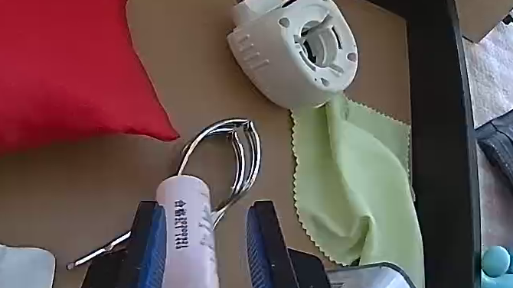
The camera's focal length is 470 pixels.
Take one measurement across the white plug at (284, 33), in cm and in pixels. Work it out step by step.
Physical span: about 6.2 cm
Edge pixels: (238, 62), (335, 4)
Apparent span = sqrt((335 - 238)^2 + (62 - 4)^2) = 113 px
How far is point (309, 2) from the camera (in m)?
0.24
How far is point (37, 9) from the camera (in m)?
0.19
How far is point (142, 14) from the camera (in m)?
0.26
